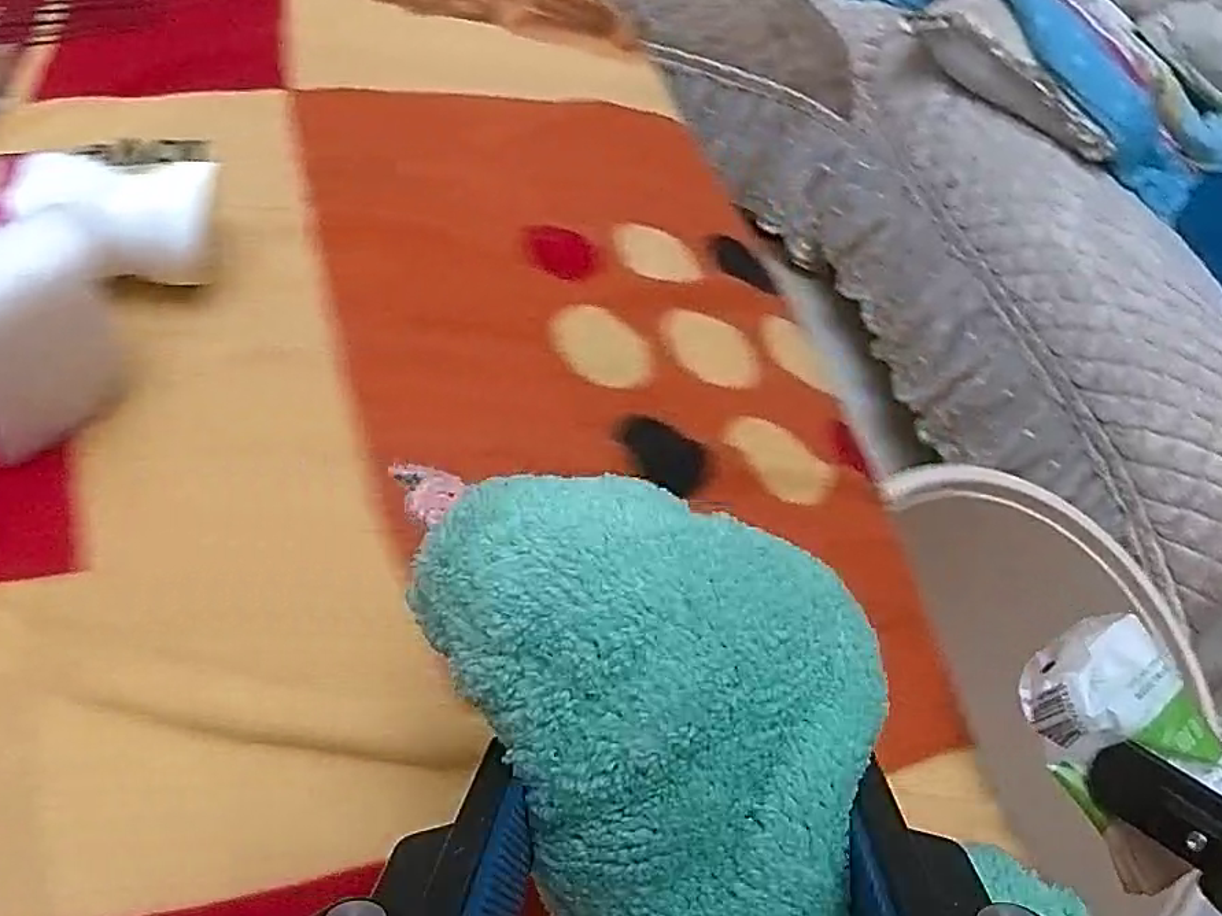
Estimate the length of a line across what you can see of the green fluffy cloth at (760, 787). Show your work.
Physical span ≈ 5.1 cm
Edges: (540, 887), (880, 733)
Span in the image = √((880 - 540)² + (887 - 733)²) = 373 px
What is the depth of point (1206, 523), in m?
0.66
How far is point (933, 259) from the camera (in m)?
0.96
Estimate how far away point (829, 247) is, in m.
1.15
